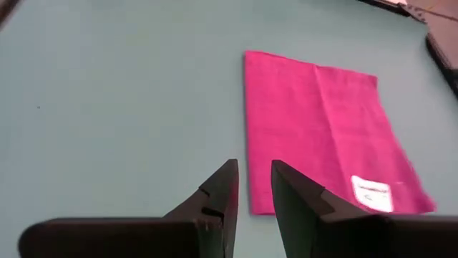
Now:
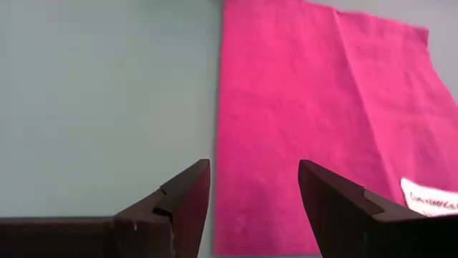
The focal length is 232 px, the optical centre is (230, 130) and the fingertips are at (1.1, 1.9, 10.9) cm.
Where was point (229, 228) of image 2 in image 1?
[258, 200]
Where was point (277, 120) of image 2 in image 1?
[283, 143]
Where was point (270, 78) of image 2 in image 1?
[278, 116]
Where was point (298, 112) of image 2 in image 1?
[295, 137]
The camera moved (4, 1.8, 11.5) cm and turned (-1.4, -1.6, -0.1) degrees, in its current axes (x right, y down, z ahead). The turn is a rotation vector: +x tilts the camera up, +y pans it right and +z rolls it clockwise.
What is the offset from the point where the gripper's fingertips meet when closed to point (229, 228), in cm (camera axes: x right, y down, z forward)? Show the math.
Same point in image 1: (258, 200)
Lens distortion: small
With the camera's turn undone = (258, 200) rotated by (1.4, 1.6, 0.1) degrees = (264, 194)
Shift in x = 264 - 229 = 35 px
Pixels from centre = 264 - 230 = 34 px
Depth = (focal length * move right - pixels from centre * move ahead) / shift = (232 * 4 - 34 * 11.5) / 35 = (928 - 391) / 35 = 537 / 35 = 15.3 cm
Right of the camera = (x - centre x) * depth / focal length = (229 - 230) * 15.3 / 232 = -0.1 cm
Down from the camera = (y - centre y) * depth / focal length = (228 - 130) * 15.3 / 232 = 6.5 cm
From the fingertips = (right, down, depth) - fingertips = (-0.1, 6.5, 15.3) - (1.1, 1.9, 10.9) = (-1.2, 4.6, 4.4) cm
Between the fingers? no
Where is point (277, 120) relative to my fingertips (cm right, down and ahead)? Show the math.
Same point in image 1: (283, 143)
Lens distortion: small, but the shift is too small to rely on once the turn is undone
Depth by eye ~ 18.1 cm
Right of the camera = (x - centre x) * depth / focal length = (277 - 230) * 18.1 / 232 = 3.7 cm
Down from the camera = (y - centre y) * depth / focal length = (120 - 130) * 18.1 / 232 = -0.8 cm
From the fingertips = (right, down, depth) - fingertips = (3.7, -0.8, 18.1) - (1.1, 1.9, 10.9) = (2.6, -2.7, 7.2) cm
Between the fingers? no
